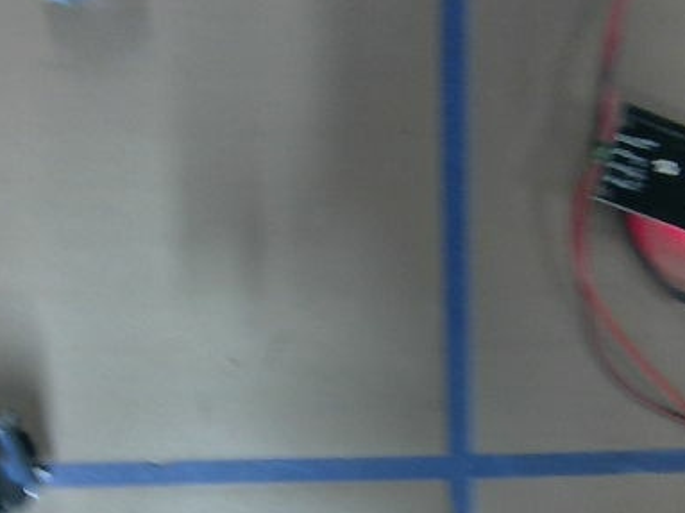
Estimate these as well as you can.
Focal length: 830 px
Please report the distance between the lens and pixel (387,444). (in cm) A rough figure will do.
Somewhere near 33 cm.
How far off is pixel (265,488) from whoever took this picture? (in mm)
The camera is 324 mm from pixel (265,488).
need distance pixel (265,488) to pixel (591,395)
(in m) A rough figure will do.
About 0.13 m, straight-line.
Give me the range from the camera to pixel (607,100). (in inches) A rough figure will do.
12 in or so.
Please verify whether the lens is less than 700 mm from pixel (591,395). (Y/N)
Y.
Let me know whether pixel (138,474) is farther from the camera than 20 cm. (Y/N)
Y.
